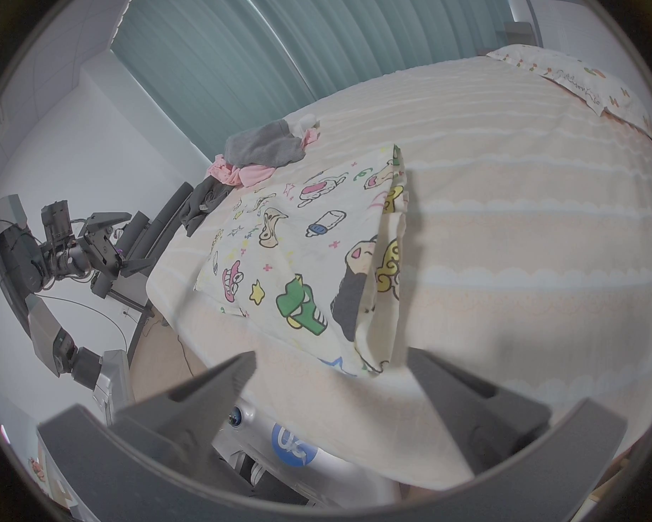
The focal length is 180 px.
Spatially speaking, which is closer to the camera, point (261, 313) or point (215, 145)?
point (261, 313)

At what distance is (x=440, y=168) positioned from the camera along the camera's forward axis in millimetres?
183

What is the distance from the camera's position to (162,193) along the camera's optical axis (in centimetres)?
163.7

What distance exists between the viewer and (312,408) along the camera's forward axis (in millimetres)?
117

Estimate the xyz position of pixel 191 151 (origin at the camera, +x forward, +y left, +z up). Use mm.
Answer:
(1760, 1679, 1365)

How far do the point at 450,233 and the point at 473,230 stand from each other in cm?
2.1

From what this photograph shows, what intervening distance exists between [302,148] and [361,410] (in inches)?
21.03

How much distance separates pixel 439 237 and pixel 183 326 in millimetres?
403

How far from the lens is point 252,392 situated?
146 mm

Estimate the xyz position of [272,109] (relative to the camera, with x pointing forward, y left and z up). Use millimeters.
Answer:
(1336, 491, 1375)

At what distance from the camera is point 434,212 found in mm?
158

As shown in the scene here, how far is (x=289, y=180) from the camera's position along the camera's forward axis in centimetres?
35.6

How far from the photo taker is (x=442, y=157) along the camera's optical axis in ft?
0.62

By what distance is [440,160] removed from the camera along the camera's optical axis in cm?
18.9

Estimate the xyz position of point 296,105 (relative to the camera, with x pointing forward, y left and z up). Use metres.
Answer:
(1.279, 0.255, 1.335)

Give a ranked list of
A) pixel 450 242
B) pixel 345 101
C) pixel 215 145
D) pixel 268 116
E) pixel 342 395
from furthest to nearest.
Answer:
pixel 215 145 > pixel 268 116 > pixel 345 101 > pixel 450 242 > pixel 342 395

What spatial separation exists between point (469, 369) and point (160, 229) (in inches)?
97.23

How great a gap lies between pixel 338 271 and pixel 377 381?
0.263ft

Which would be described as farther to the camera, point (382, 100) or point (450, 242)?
point (382, 100)

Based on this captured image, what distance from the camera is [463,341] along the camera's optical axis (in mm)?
95

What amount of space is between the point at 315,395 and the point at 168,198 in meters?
2.59

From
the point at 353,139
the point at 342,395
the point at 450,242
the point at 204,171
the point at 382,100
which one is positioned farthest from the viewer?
the point at 204,171

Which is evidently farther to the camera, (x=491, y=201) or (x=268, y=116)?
(x=268, y=116)
